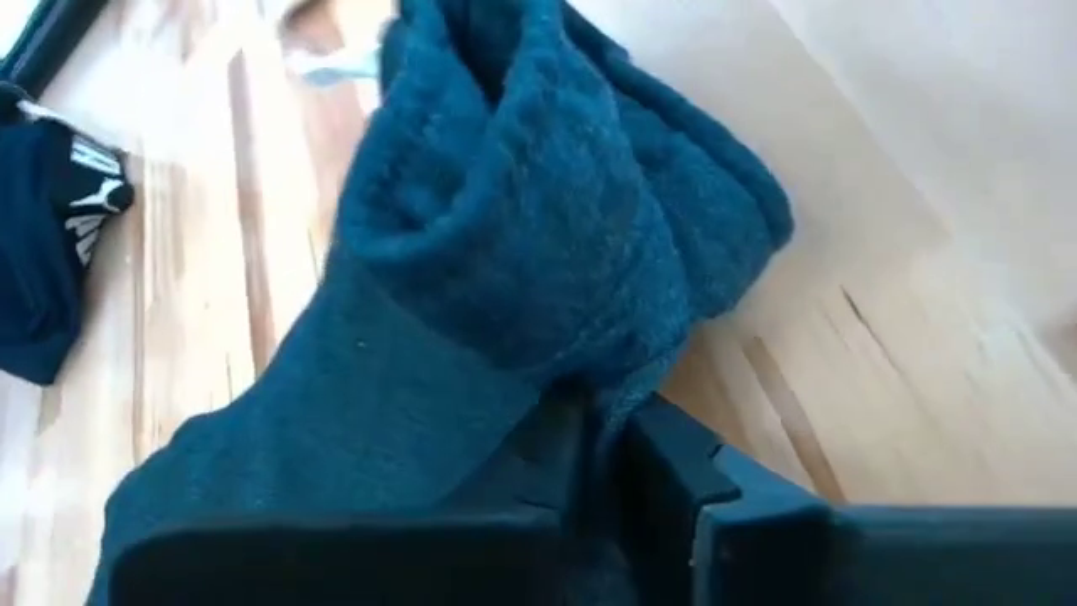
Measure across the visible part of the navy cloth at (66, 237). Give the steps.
Real size ≈ 13.4 cm
Edge pixels: (66, 127), (66, 354)
Size in pixels = 354 − 127 = 227 px
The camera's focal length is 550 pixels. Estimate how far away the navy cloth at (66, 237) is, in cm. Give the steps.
Depth = focal length × real size ÷ size in pixels = 550 × 13.4 ÷ 227 = 32.5 cm
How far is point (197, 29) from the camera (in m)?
0.339
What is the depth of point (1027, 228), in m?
0.100
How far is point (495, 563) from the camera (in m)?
0.035
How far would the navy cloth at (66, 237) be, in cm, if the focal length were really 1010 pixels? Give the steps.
Depth = focal length × real size ÷ size in pixels = 1010 × 13.4 ÷ 227 = 59.6 cm
